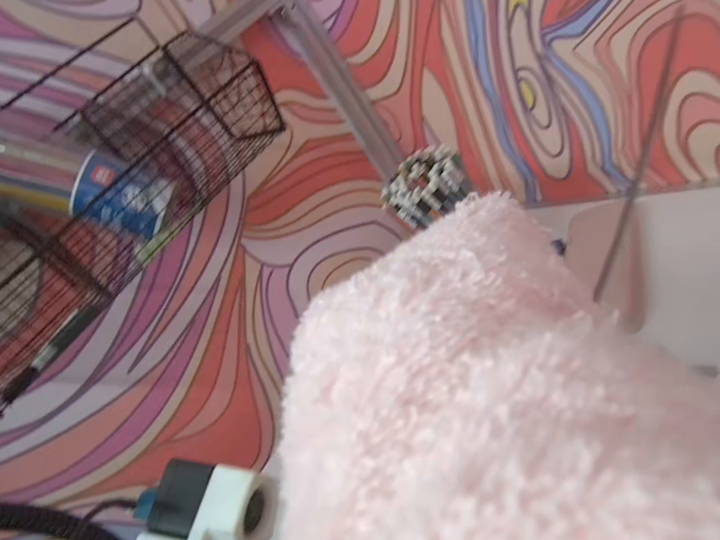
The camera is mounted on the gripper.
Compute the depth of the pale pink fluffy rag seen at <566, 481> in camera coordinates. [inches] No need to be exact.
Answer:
around 2 in
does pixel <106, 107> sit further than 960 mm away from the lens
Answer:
no
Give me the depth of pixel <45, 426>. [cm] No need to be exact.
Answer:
around 59 cm
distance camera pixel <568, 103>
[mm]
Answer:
around 578 mm
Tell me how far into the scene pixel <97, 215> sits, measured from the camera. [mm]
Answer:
around 499 mm
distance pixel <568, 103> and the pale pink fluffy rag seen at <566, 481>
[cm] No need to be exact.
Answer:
around 61 cm
